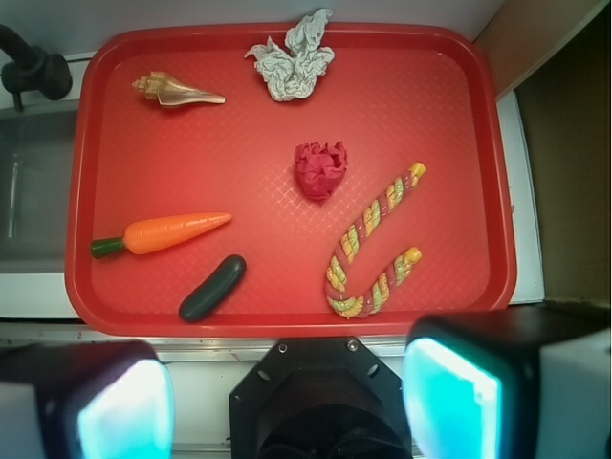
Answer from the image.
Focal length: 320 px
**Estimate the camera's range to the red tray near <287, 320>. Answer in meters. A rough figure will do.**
approximately 0.27 m

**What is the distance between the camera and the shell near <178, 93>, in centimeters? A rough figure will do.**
approximately 29 cm

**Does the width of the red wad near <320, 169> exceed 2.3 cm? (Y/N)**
Y

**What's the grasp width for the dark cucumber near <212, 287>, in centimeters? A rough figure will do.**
approximately 2 cm

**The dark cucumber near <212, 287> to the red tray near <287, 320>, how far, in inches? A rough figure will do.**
approximately 3 in

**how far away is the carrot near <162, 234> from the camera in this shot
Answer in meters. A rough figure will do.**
approximately 0.27 m

